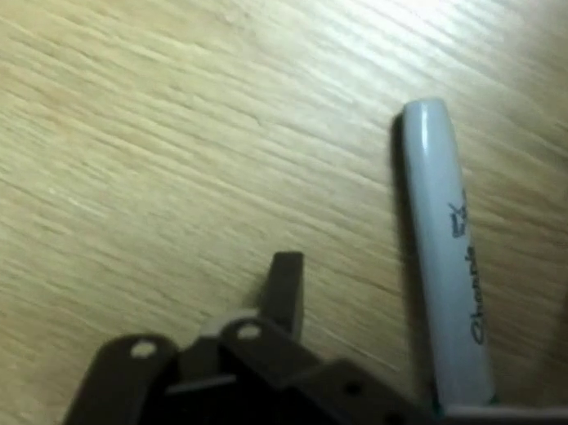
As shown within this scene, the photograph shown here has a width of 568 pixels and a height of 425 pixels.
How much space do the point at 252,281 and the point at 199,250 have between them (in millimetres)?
19

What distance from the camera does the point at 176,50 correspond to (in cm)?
18.1

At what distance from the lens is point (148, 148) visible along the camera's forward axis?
7.27 inches

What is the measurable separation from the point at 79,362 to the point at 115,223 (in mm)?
45

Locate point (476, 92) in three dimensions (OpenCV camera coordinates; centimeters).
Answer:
(5.8, -3.6, 17.6)

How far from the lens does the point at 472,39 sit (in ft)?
0.572

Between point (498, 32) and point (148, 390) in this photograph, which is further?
point (498, 32)

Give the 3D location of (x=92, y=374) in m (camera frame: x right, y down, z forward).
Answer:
(-0.032, 0.028, 0.105)

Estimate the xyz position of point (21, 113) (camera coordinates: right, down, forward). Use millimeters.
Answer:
(-77, -29, 186)

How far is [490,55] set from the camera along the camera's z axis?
0.175m

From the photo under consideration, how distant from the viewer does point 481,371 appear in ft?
0.555

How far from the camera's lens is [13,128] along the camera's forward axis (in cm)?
18.7

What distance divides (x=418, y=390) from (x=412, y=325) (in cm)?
2.1

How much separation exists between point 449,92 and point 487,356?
0.079 metres

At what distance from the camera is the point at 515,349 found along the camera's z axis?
0.182 metres

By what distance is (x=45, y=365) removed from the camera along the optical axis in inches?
7.56

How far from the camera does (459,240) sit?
0.166m

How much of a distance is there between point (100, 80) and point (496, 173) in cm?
12.2

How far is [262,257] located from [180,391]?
0.256 ft

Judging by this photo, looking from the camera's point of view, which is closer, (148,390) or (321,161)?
(148,390)
